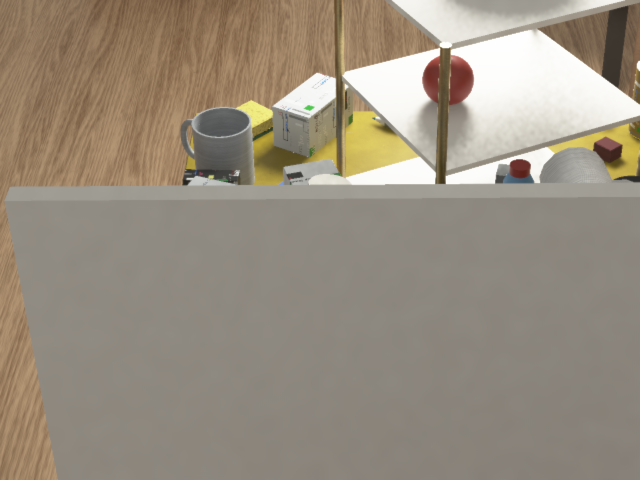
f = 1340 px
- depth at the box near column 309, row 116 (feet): 7
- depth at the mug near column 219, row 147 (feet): 6
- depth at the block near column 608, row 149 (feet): 7
